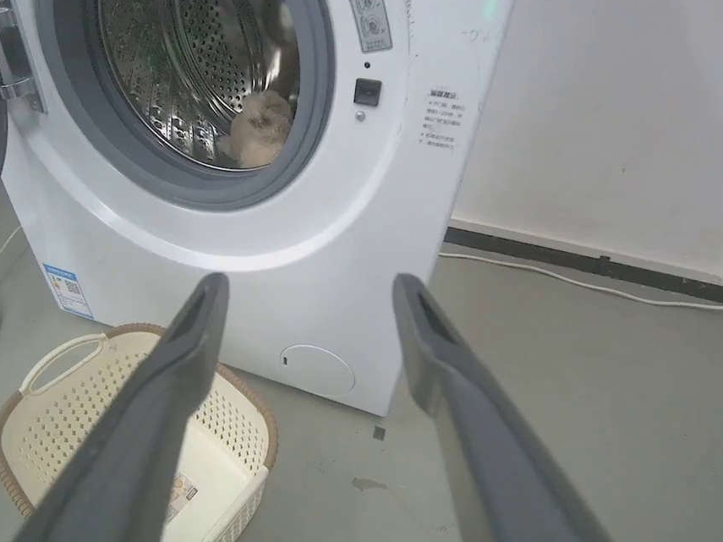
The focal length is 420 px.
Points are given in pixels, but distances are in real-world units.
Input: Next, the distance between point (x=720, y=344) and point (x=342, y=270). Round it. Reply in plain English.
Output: The straight-line distance between point (x=720, y=344) and point (x=342, y=270) is 0.86 m.
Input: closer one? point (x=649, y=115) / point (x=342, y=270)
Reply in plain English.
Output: Weighing point (x=649, y=115) against point (x=342, y=270) for camera distance, the nearer is point (x=342, y=270).
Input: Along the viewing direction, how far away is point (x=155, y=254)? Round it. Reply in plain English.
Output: The camera is separated from point (x=155, y=254) by 0.53 m.
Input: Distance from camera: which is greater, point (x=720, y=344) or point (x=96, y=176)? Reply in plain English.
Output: Of point (x=720, y=344) and point (x=96, y=176), the more remote from the camera is point (x=720, y=344).
